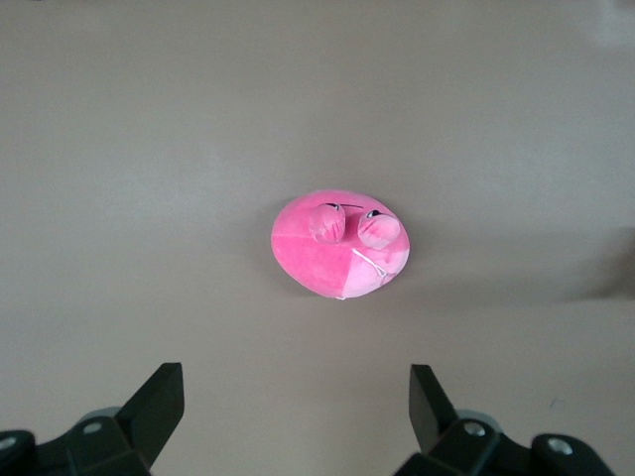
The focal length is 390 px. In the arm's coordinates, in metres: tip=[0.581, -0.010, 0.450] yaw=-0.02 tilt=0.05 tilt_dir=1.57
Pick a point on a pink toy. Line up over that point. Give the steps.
Pink toy: pixel (340, 243)
Where the gripper would land: (313, 279)
Error right in the picture: about 0.035 m
Error up in the picture: about 0.048 m
Picture right, in the arm's axes = (cos(yaw), sin(yaw)) = (cos(-0.02), sin(-0.02)) = (1.000, -0.020)
Picture up, in the arm's axes = (-sin(yaw), cos(yaw)) = (0.020, 1.000)
Move = error right * picture right + error up * picture up = 0.035 * (1.000, -0.020) + 0.048 * (0.020, 1.000) = (0.036, 0.047) m
Target = tip + move = (0.581, -0.010) + (0.036, 0.047) = (0.617, 0.037) m
Distance to move = sqrt(0.036^2 + 0.047^2) = 0.059 m
Lined up already (within 0.02 m)? 0.059 >= 0.02, so no
